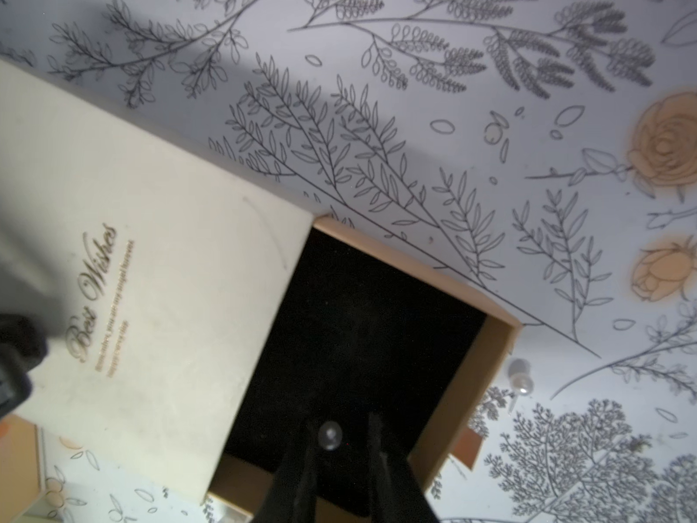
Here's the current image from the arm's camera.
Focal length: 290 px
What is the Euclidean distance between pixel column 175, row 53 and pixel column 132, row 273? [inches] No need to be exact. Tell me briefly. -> Taking depth into account, pixel column 175, row 53 and pixel column 132, row 273 are 3 in apart.
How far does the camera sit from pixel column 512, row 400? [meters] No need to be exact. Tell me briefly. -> Pixel column 512, row 400 is at a depth of 0.12 m.
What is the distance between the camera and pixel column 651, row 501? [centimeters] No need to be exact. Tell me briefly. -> Along the camera's viewing axis, pixel column 651, row 501 is 12 cm out.
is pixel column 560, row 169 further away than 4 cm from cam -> Yes
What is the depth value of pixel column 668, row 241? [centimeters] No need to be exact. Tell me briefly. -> Pixel column 668, row 241 appears at a camera distance of 10 cm.
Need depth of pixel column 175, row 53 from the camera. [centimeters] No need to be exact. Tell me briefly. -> Seen from the camera, pixel column 175, row 53 lies at a depth of 10 cm.
